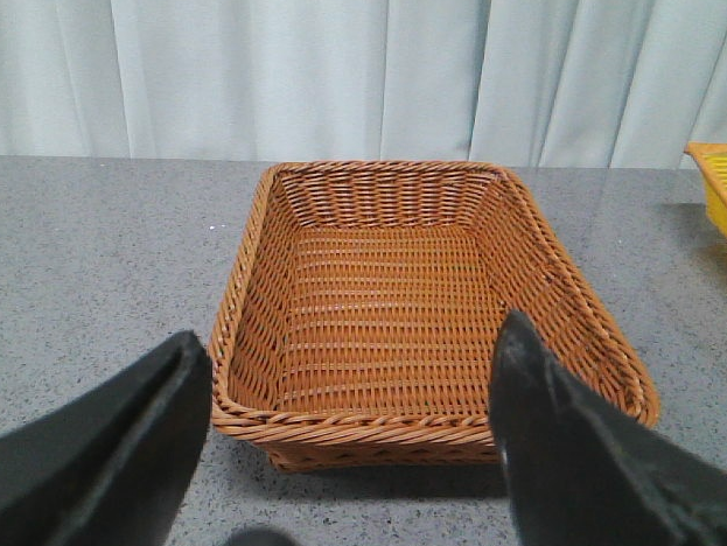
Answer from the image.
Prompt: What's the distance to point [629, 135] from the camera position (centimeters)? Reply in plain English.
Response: The depth of point [629, 135] is 73.1 centimeters.

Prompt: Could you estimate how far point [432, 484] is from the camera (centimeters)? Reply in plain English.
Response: Looking through the camera, point [432, 484] is about 33.3 centimeters away.

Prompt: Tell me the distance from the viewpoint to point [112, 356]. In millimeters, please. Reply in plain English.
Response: In camera coordinates, point [112, 356] has a depth of 413 millimeters.

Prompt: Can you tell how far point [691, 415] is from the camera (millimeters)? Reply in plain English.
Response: The distance from the camera to point [691, 415] is 387 millimeters.

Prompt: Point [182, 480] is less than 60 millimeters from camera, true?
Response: nope

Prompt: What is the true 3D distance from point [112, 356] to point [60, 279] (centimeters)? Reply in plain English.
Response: The 3D distance between point [112, 356] and point [60, 279] comes to 12.4 centimeters.

